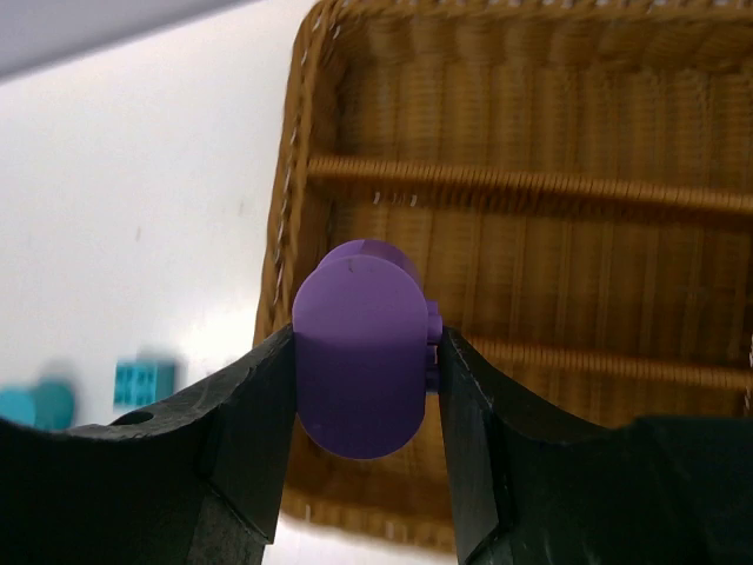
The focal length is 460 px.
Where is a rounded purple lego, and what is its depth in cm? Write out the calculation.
Pixel: (353, 341)
Edge pixels: (367, 240), (367, 459)
Span in pixels = 459 - 240 = 219 px
Real span ≈ 6.6 cm
Depth = focal length × real span / span in pixels = 460 × 6.6 / 219 = 13.9 cm
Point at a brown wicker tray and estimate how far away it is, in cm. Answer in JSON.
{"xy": [530, 177], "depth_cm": 23.5}
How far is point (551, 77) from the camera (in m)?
0.283
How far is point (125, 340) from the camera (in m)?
0.325
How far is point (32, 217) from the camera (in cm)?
34.0
